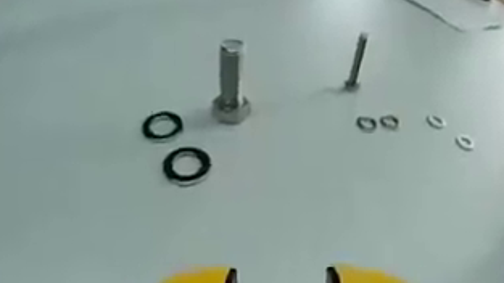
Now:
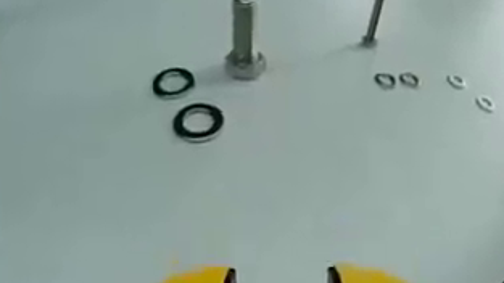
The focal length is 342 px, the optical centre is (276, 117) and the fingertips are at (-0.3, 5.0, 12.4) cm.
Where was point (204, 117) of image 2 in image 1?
[192, 161]
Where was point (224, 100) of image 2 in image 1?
[211, 144]
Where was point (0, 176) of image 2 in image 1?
out of view
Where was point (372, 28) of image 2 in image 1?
[354, 73]
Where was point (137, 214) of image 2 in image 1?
[128, 251]
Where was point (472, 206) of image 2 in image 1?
[453, 240]
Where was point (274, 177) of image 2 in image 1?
[260, 218]
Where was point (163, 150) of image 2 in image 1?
[152, 191]
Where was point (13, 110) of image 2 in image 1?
[6, 142]
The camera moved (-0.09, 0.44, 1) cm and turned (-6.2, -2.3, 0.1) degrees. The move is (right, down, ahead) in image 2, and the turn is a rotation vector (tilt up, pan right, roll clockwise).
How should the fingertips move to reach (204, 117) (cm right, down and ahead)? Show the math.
Same point in image 1: (192, 161)
Lens distortion: small
Corrected for the turn = (192, 161) rotated by (6.2, 2.3, -0.1) degrees = (207, 124)
Disparity in y = 124 - 117 = 7 px, too small to triangulate
Estimated depth ≈ 24.2 cm
Right of the camera = (x - centre x) * depth / focal length = (204 - 276) * 24.2 / 342 = -5.1 cm
Down from the camera = (y - centre y) * depth / focal length = (117 - 117) * 24.2 / 342 = 0.0 cm
From the fingertips = (right, down, depth) - fingertips = (-5.1, 0.0, 24.2) - (-0.3, 5.0, 12.4) = (-4.8, -5.0, 11.8) cm
Between the fingers? no
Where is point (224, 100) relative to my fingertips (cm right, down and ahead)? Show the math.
Same point in image 1: (211, 144)
Lens distortion: small
Corrected for the turn = (211, 144) rotated by (6.2, 2.3, -0.1) degrees = (225, 107)
Disparity in y = 107 - 100 = 7 px, too small to triangulate
Estimated depth ≈ 25.6 cm
Right of the camera = (x - centre x) * depth / focal length = (224 - 276) * 25.6 / 342 = -3.9 cm
Down from the camera = (y - centre y) * depth / focal length = (100 - 117) * 25.6 / 342 = -1.3 cm
From the fingertips = (right, down, depth) - fingertips = (-3.9, -1.3, 25.6) - (-0.3, 5.0, 12.4) = (-3.6, -6.3, 13.2) cm
Between the fingers? no
